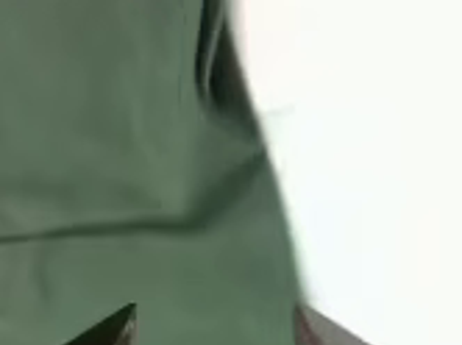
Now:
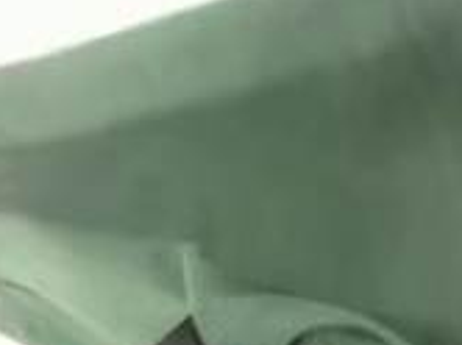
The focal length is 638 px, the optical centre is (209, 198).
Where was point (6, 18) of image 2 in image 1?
out of view
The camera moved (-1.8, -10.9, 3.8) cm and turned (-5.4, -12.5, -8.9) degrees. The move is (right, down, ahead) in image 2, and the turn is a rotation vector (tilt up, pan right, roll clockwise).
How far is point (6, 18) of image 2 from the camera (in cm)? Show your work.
In image 1: out of view, so can't triangulate
Estimated depth ~ 36.6 cm
